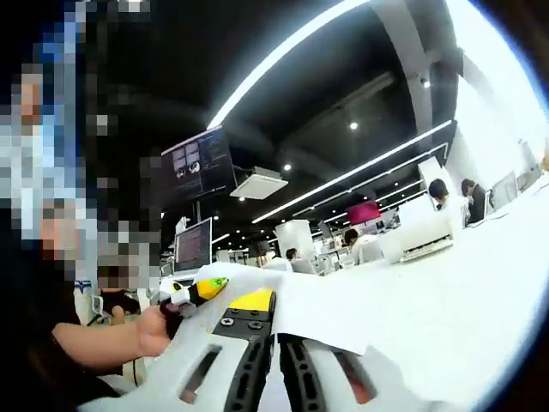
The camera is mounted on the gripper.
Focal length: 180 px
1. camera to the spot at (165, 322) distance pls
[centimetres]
Roughly 20.3 cm.
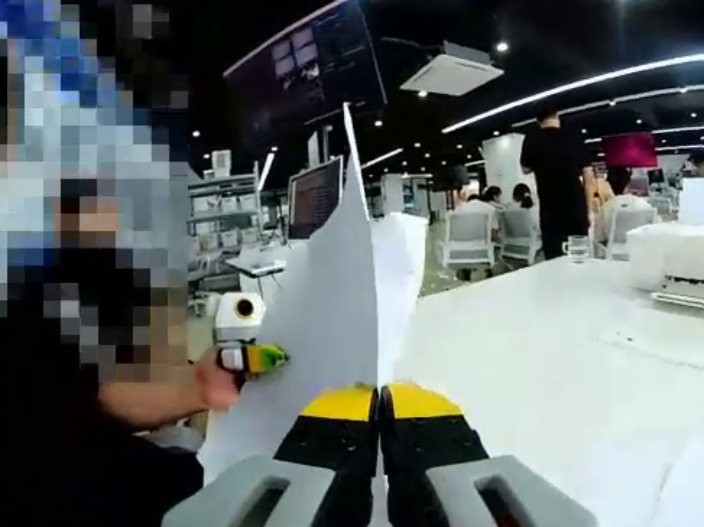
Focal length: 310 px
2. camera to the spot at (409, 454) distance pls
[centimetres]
Roughly 6.4 cm.
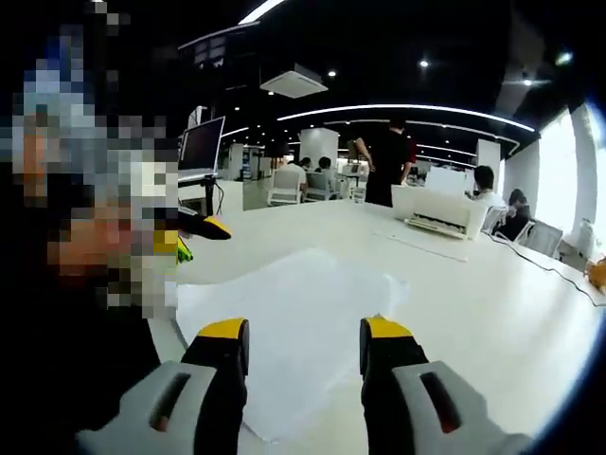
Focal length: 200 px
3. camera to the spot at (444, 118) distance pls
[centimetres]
Roughly 331.6 cm.
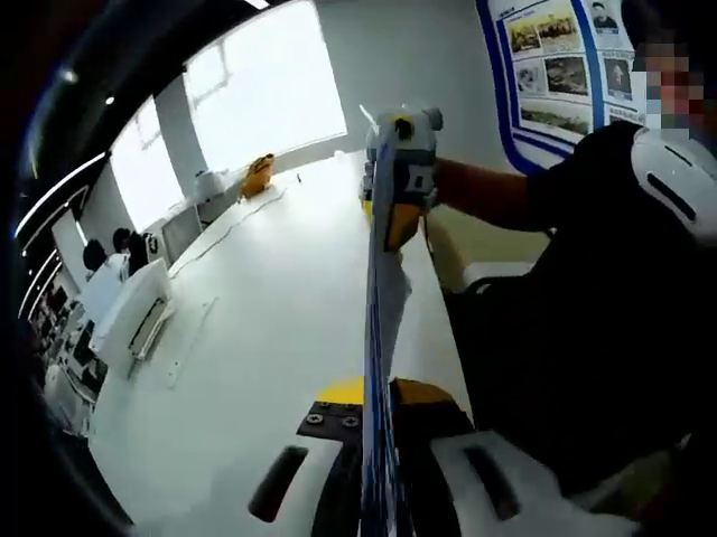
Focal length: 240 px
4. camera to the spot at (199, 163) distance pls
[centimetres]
Roughly 200.9 cm.
